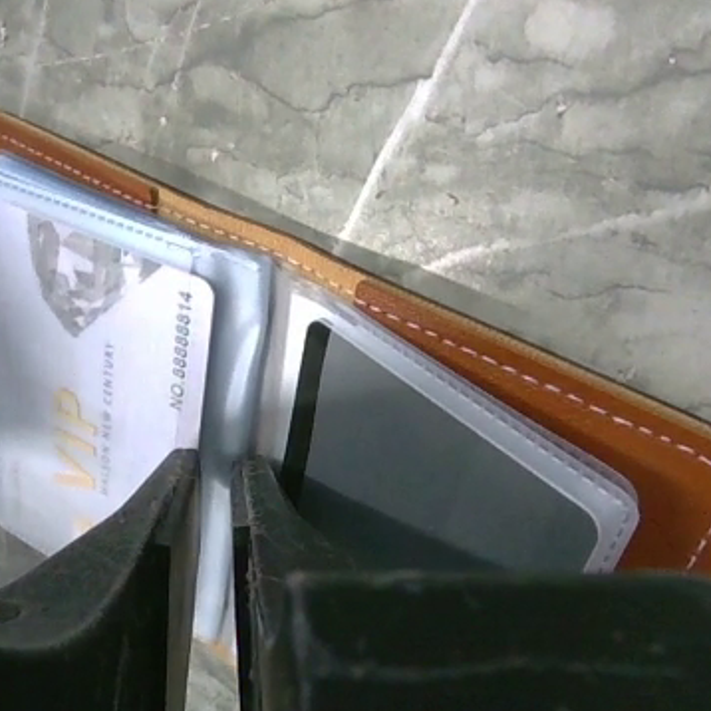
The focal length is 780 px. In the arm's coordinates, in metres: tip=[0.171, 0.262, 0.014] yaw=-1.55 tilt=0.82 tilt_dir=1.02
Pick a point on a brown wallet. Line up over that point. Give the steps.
Brown wallet: at (702, 483)
Where the gripper would land: (249, 446)
Error right in the image ≈ 0.076 m
Error up in the image ≈ 0.027 m (measured in the arm's xy plane; from this camera angle, the point appears below the landing spot)
Image right, in the arm's axes = (cos(yaw), sin(yaw)) = (cos(-1.55), sin(-1.55)) = (0.021, -1.000)
Image up, in the arm's axes = (-sin(yaw), cos(yaw)) = (1.000, 0.021)
Move = error right × image right + error up × image up = 0.076 × (0.021, -1.000) + 0.027 × (1.000, 0.021) = (0.029, -0.075) m
Target = tip + move = (0.171, 0.262) + (0.029, -0.075) = (0.200, 0.187) m
Length of the move = √(0.029² + (-0.075)²) = 0.080 m
Already lined up (within 0.02 m)? 0.080 ≥ 0.02, so no
